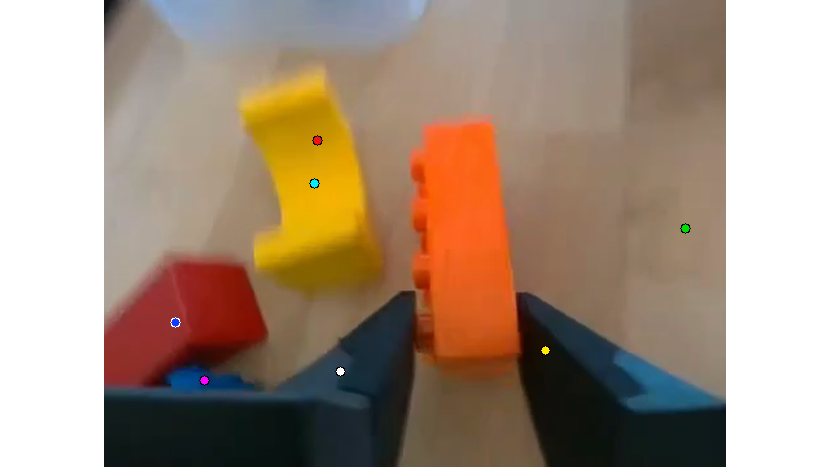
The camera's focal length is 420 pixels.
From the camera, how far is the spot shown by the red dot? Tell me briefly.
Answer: The depth is 141 millimetres.
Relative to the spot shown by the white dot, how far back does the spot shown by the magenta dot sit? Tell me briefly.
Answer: My estimate is 48 millimetres.
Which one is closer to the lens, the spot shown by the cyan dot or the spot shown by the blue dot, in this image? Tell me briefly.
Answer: The spot shown by the blue dot, it seems.
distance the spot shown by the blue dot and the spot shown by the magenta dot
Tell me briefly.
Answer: Straight line: 19 millimetres.
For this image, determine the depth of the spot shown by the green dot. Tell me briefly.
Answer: I'd say 130 millimetres.
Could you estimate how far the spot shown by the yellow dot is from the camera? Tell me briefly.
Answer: Roughly 79 millimetres from the viewpoint.
